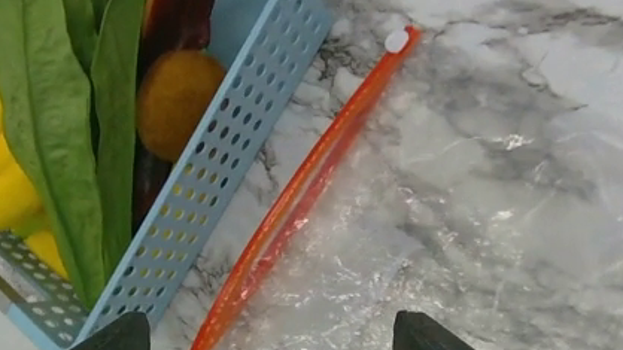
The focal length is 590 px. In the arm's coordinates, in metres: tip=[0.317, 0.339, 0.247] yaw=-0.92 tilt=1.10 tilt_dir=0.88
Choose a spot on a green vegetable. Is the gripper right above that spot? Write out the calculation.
Green vegetable: pixel (42, 79)
Spot straight below the gripper: (436, 337)
Offset right in the picture ≈ -0.178 m
Offset up in the picture ≈ 0.139 m
Picture right, in the arm's axes = (cos(yaw), sin(yaw)) = (cos(-0.92), sin(-0.92)) = (0.606, -0.796)
Picture up, in the arm's axes = (-sin(yaw), cos(yaw)) = (0.796, 0.606)
Move = offset right * picture right + offset up * picture up = -0.178 * (0.606, -0.796) + 0.139 * (0.796, 0.606) = (0.003, 0.226) m
Goal = tip + move = (0.317, 0.339) + (0.003, 0.226) = (0.320, 0.565) m
Distance to move = sqrt(0.003^2 + 0.226^2) = 0.226 m
Lined up (within 0.02 m)? 0.226 >= 0.02, so no
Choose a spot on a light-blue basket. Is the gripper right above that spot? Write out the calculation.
Light-blue basket: pixel (270, 17)
Spot straight below the gripper: (436, 337)
Offset right in the picture ≈ -0.067 m
Offset up in the picture ≈ 0.179 m
Picture right, in the arm's axes = (cos(yaw), sin(yaw)) = (cos(-0.92), sin(-0.92)) = (0.606, -0.796)
Picture up, in the arm's axes = (-sin(yaw), cos(yaw)) = (0.796, 0.606)
Move = offset right * picture right + offset up * picture up = -0.067 * (0.606, -0.796) + 0.179 * (0.796, 0.606) = (0.102, 0.162) m
Goal = tip + move = (0.317, 0.339) + (0.102, 0.162) = (0.419, 0.501) m
Distance to move = sqrt(0.102^2 + 0.162^2) = 0.191 m
Lined up (within 0.02 m)? 0.191 >= 0.02, so no
